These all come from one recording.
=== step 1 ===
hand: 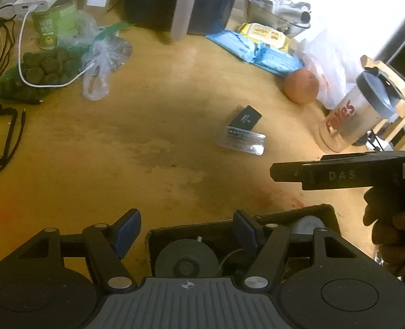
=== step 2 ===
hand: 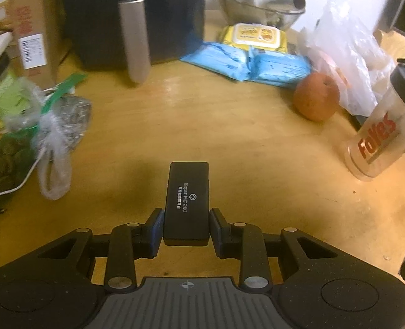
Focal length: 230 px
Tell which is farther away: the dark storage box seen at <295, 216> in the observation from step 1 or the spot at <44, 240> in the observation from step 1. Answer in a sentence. The dark storage box seen at <295, 216> in the observation from step 1 is further.
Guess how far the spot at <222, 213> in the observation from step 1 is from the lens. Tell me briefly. It's roughly 30.2 cm from the lens.
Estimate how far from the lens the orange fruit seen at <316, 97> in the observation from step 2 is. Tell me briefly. It's roughly 30.6 cm from the lens.
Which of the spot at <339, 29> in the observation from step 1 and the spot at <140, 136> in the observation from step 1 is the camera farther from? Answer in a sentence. The spot at <339, 29> in the observation from step 1 is more distant.
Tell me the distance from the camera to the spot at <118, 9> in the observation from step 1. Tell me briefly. The depth is 47.2 cm.
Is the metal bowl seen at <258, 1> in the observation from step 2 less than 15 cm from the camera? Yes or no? no
